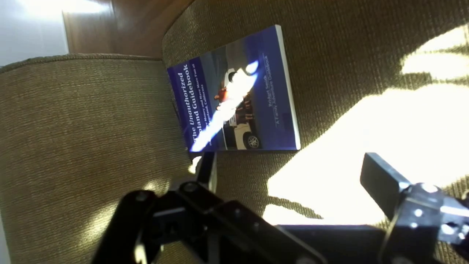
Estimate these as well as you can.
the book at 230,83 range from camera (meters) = 0.391
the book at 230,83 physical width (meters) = 0.151
